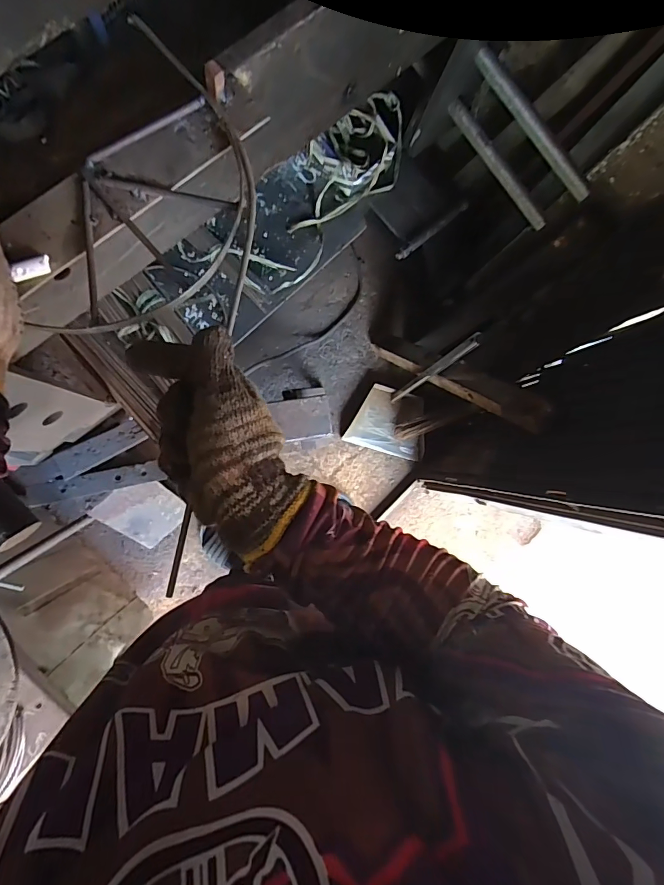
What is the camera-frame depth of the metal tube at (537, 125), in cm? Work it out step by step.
Edge pixels: (478, 51), (586, 197)
Real span across the view ≈ 26.8 cm
Apparent span = √((586 − 478)² + (197 − 51)²) = 182 px
Focal length ≈ 440 px
Depth = focal length × real span ÷ apparent span = 440 × 26.8 ÷ 182 = 64.8 cm
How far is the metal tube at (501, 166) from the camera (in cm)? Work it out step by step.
Edge pixels: (451, 103), (541, 228)
Real span across the view ≈ 25.8 cm
Apparent span = √((541 − 451)² + (228 − 103)²) = 154 px
Depth = focal length × real span ÷ apparent span = 440 × 25.8 ÷ 154 = 73.7 cm
